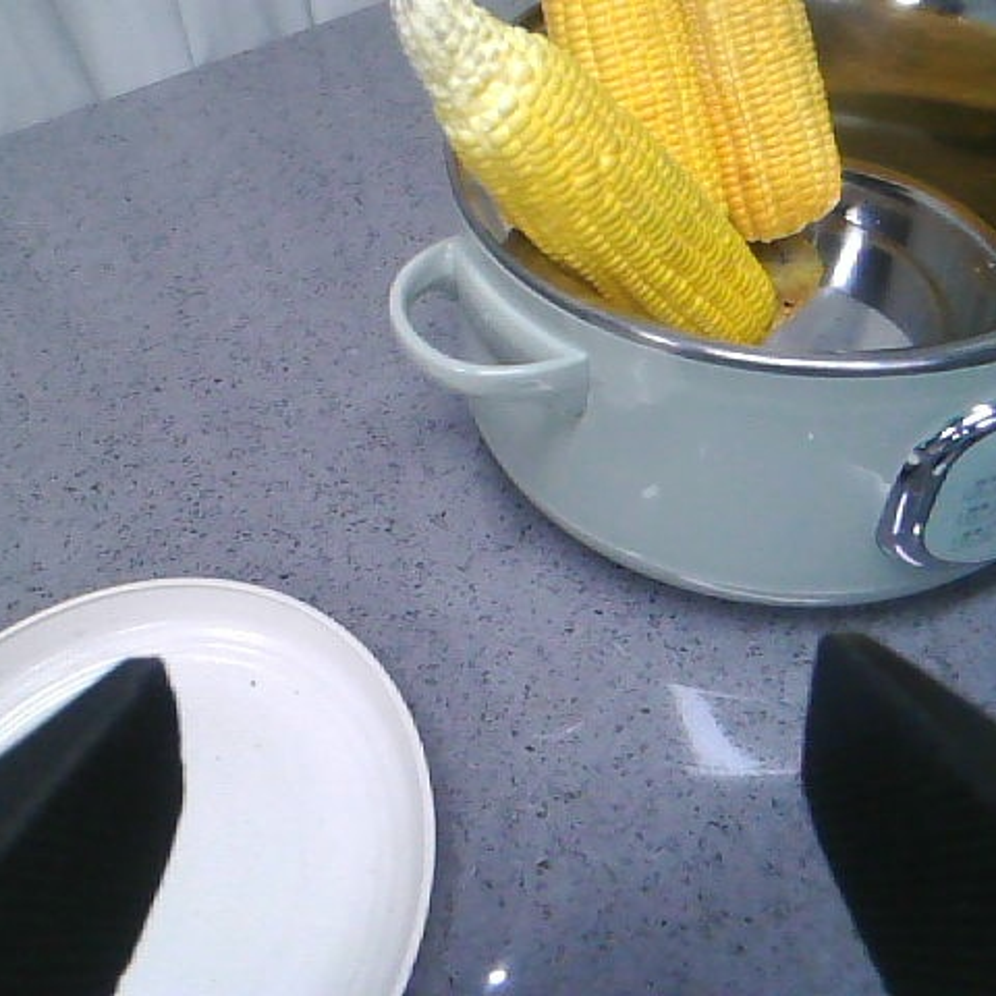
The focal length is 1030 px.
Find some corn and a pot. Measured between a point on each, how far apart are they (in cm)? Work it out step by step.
Corn: at (571, 167), depth ≈ 28.7 cm
Pot: at (974, 368), depth ≈ 26.9 cm
Offset in the image plane ≈ 11.8 cm
Depth offset = 28.7 − 26.9 = 1.8 cm
Straight-line distance = √(offset in the image plane² + depth offset²) = √(11.8² + 1.8²) = 11.9 cm
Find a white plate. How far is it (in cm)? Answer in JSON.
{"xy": [295, 887], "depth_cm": 31.9}
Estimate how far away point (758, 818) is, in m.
0.329
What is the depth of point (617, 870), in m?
0.322
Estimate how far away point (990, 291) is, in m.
0.395
